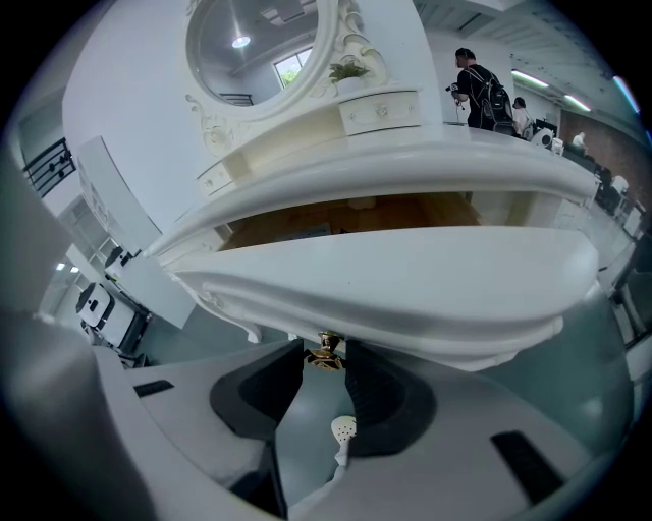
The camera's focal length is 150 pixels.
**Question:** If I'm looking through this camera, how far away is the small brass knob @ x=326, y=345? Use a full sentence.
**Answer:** The depth of the small brass knob @ x=326, y=345 is 10 centimetres.

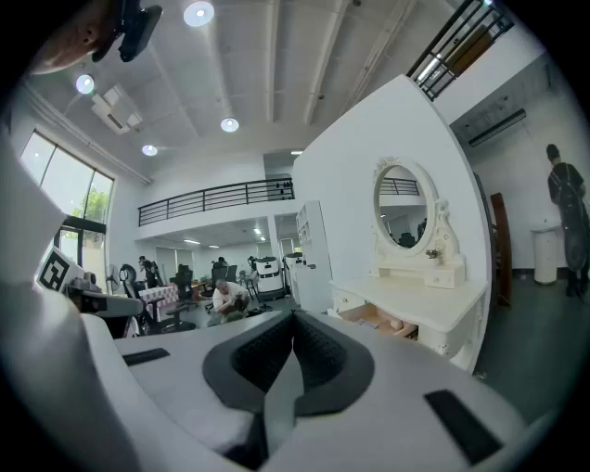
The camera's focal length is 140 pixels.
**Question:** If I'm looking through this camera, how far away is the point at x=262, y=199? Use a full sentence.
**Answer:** The depth of the point at x=262, y=199 is 446 centimetres.

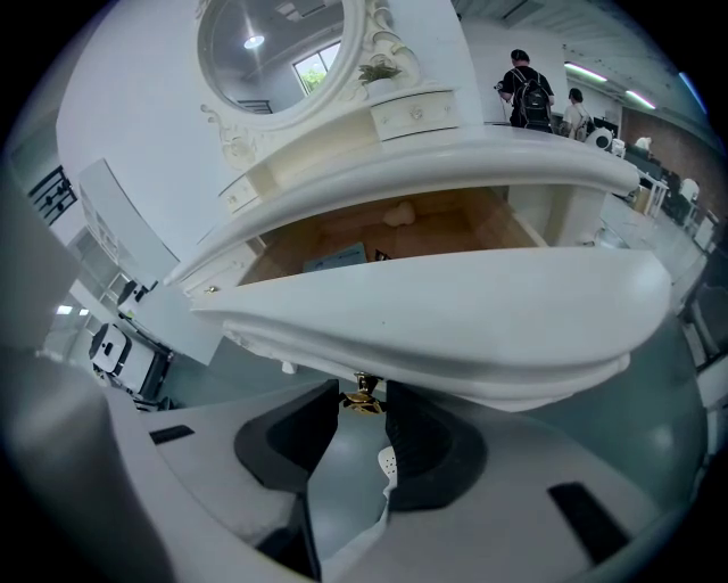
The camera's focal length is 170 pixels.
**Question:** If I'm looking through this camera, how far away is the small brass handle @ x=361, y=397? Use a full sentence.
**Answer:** The depth of the small brass handle @ x=361, y=397 is 10 centimetres.

